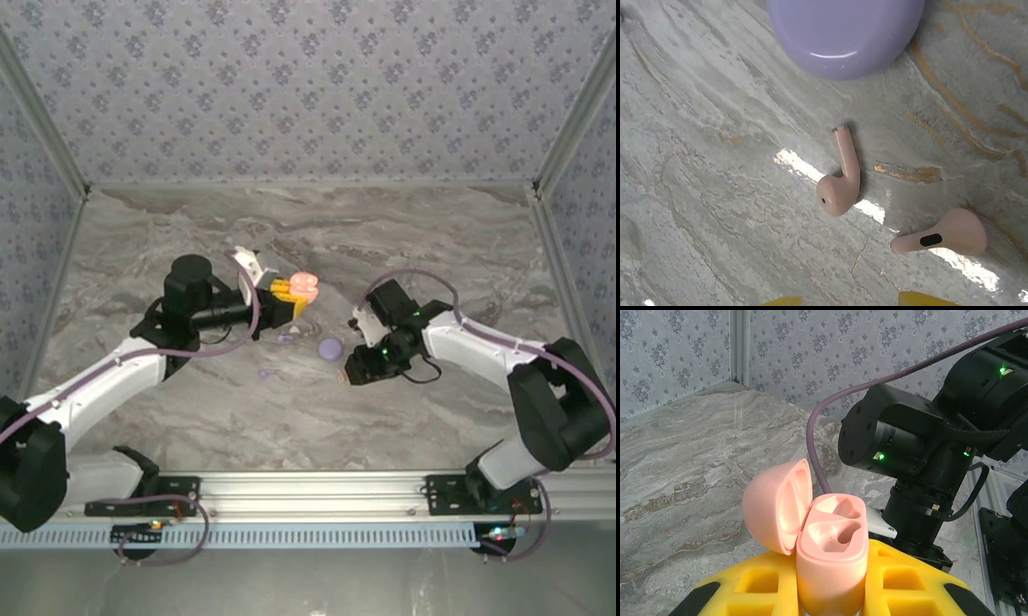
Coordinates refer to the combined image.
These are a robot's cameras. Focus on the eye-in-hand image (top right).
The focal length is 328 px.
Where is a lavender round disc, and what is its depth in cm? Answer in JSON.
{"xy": [845, 22], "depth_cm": 9.0}
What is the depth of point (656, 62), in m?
0.152
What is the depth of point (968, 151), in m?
0.104
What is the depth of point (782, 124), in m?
0.131
